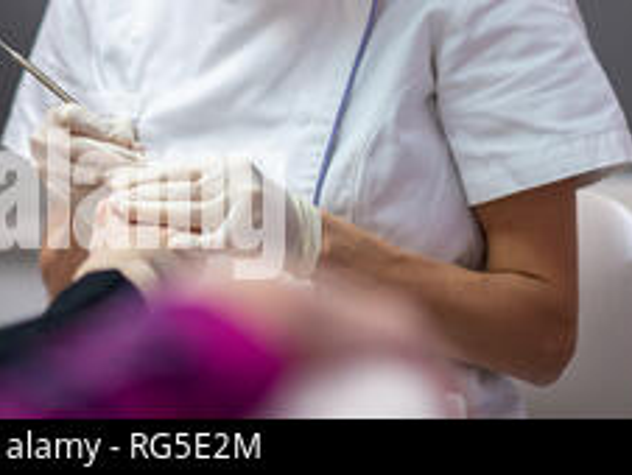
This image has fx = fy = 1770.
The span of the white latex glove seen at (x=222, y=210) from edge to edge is 0.08 m.
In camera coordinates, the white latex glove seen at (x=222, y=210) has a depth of 1.54 m.
